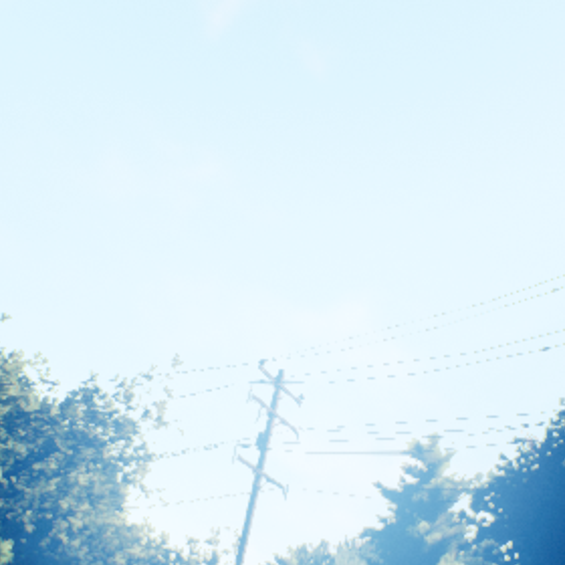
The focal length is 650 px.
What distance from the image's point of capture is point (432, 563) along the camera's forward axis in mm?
40446

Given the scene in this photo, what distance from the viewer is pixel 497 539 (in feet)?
112

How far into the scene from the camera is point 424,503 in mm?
42960

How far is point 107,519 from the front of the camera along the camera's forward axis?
5387 cm

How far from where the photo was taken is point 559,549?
95.1ft

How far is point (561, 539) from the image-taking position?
28997mm

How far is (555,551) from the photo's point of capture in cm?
2900

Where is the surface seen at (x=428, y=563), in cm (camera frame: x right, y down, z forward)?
(991, 1911, 4048)

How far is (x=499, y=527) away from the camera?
34379mm

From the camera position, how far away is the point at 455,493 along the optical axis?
4447 centimetres
